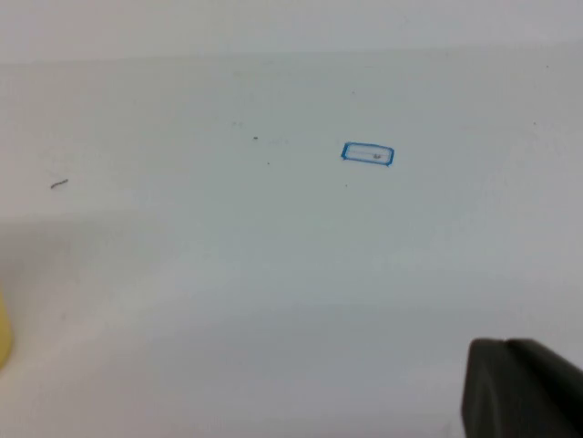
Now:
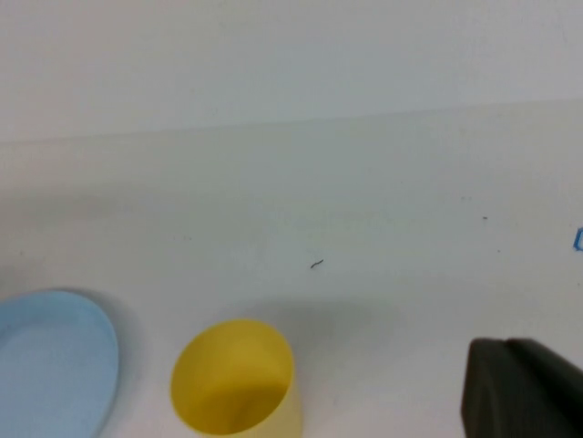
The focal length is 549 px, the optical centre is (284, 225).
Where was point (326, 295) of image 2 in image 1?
[66, 212]
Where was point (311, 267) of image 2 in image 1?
[51, 187]
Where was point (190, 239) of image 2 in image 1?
out of view
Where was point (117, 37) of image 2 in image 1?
out of view
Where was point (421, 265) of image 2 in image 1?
[185, 179]
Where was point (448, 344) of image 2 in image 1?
[210, 246]
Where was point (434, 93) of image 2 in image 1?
[207, 36]
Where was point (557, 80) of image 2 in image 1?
[324, 30]
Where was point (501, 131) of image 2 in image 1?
[273, 72]
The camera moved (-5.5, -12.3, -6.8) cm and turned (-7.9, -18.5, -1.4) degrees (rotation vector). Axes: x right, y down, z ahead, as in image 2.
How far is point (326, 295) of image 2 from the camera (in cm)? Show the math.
In image 1: (66, 212)
Lens distortion: small
Without the rotation = (66, 212) rotated by (7.9, 18.5, 1.4) degrees = (254, 136)
Disparity in y = 136 - 295 = -159 px
Pixels from centre = 136 - 225 = -89 px
Depth = (focal length × move down - pixels from centre × move ahead) / disparity = (549 × (-12.3) - (-89) × (-6.8)) / (-159) = (-6752.7 - 605.2) / (-159) = -7357.9 / (-159) = 46.3 cm
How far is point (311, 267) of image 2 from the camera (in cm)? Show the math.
In image 1: (51, 187)
Lens distortion: small
Without the rotation = (51, 187) rotated by (7.9, 18.5, 1.4) degrees = (240, 112)
Disparity in y = 112 - 267 = -155 px
Pixels from centre = 112 - 225 = -113 px
Depth = (focal length × move down - pixels from centre × move ahead) / disparity = (549 × (-12.3) - (-113) × (-6.8)) / (-155) = (-6752.7 - 768.4) / (-155) = -7521.1 / (-155) = 48.5 cm
